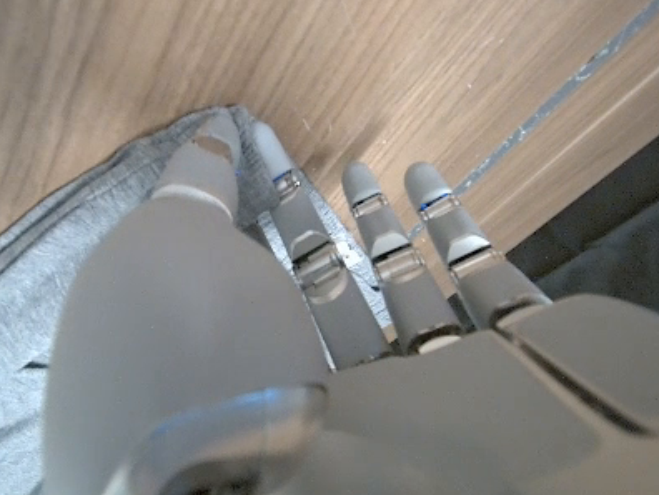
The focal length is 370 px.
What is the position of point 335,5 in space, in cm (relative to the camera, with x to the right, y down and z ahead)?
(0.1, -8.0, 14.3)

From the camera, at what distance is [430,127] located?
233 millimetres

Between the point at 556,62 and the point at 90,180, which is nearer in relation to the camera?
the point at 90,180

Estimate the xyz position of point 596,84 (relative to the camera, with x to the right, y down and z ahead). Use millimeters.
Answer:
(183, -104, 307)

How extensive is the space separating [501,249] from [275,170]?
44.4 centimetres

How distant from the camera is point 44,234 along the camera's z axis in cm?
12.2

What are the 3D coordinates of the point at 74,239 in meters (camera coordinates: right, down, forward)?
(-0.098, -0.003, 0.127)

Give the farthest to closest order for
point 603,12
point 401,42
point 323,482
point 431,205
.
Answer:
point 603,12 > point 401,42 > point 431,205 > point 323,482

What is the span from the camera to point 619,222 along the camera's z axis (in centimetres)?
49.1

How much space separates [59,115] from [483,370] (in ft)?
0.440

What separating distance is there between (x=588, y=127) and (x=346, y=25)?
0.967 feet

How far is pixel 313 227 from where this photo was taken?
12.7cm

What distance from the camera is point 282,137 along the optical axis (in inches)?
6.81

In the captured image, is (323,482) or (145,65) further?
(145,65)

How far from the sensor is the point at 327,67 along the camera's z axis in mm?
160

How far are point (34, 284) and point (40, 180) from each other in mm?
40

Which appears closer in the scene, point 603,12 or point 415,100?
point 415,100

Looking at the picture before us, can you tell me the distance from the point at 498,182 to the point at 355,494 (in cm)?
33.8

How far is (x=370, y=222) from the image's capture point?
13.6 centimetres

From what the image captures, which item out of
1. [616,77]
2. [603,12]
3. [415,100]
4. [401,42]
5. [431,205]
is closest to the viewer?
[431,205]

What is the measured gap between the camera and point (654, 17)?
0.282 meters

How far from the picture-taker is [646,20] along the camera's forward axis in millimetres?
278
